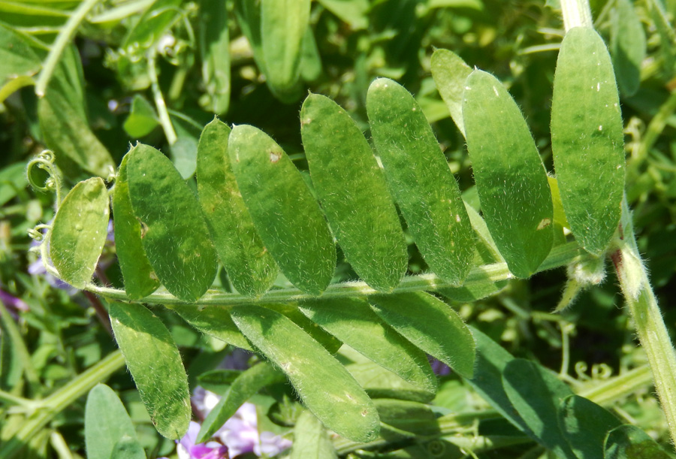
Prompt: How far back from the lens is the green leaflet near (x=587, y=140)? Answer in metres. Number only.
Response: 0.09

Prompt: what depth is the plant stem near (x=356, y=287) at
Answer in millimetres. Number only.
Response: 101

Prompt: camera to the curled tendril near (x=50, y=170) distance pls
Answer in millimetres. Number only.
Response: 109

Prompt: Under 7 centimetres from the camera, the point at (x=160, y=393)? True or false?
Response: False.

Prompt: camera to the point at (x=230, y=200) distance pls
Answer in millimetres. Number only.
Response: 98

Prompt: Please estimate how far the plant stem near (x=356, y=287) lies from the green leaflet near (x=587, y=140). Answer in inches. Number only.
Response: 1

